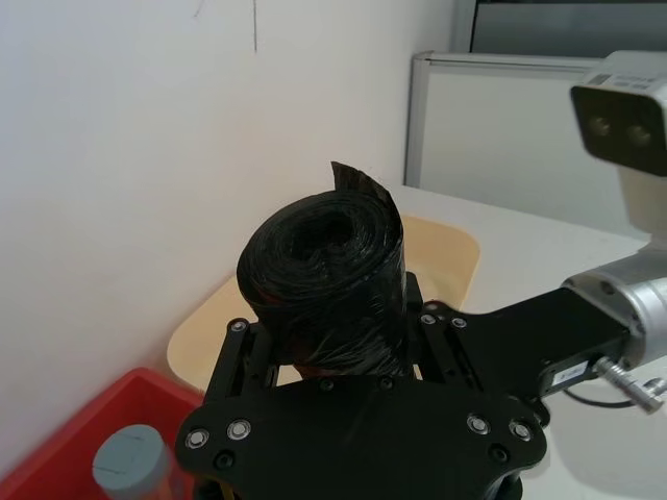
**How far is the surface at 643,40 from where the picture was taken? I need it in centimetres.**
73.6 centimetres

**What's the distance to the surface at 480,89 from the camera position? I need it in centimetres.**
73.6 centimetres

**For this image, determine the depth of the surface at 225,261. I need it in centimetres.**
49.6 centimetres

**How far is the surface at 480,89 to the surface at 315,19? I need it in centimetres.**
39.0 centimetres

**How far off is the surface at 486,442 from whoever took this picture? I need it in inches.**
4.0 inches

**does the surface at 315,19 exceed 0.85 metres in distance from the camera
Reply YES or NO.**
NO

